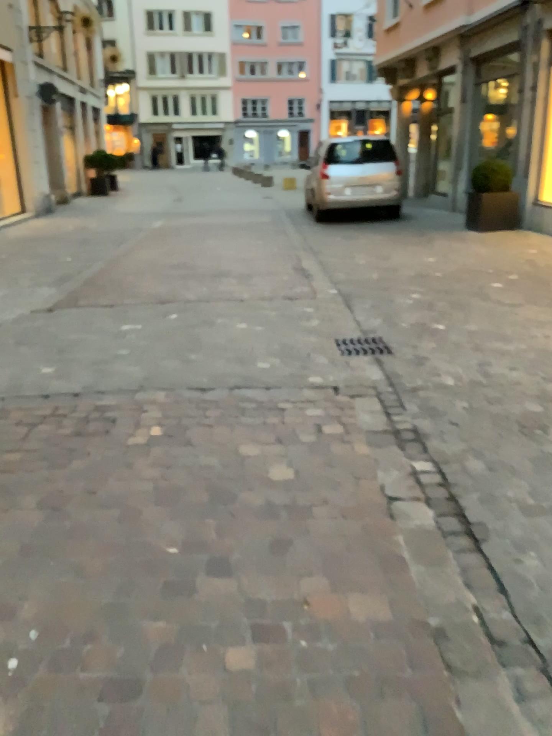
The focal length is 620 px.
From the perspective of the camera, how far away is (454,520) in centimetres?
229

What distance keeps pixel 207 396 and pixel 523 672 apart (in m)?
2.23

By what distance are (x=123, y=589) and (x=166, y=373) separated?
2054 millimetres

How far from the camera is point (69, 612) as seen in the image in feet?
6.13

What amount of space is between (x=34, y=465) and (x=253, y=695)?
1628mm

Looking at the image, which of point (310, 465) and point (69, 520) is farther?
point (310, 465)

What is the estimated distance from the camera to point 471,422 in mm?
3090

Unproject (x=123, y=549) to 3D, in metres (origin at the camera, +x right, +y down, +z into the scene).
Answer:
(-0.53, 0.66, 2.16)

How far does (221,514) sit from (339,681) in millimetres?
880

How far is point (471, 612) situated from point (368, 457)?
3.34 ft

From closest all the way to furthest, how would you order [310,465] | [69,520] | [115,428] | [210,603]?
[210,603] → [69,520] → [310,465] → [115,428]

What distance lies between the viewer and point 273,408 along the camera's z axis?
10.9 ft

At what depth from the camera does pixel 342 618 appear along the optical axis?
71.9 inches

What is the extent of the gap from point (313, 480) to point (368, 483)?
23 centimetres

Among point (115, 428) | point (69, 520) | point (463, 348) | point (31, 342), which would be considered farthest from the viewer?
point (31, 342)

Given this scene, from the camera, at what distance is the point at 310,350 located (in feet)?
14.1

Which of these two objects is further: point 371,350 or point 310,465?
point 371,350

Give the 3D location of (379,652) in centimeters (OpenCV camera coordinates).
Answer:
(29, 81, 170)

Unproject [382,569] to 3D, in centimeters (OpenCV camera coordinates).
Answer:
(36, 69, 204)

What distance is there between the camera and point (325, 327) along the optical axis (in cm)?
482

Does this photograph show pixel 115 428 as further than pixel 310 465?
Yes

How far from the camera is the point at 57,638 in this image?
5.80ft

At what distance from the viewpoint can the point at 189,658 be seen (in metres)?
1.68
